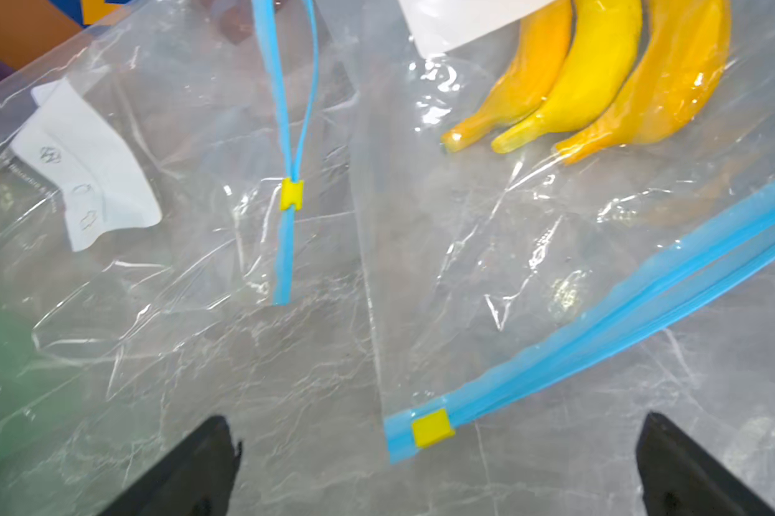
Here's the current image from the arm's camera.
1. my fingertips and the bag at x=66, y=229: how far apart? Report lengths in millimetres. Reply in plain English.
It measures 279 mm.
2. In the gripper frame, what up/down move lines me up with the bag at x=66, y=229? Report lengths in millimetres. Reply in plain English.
It's 42 mm down.
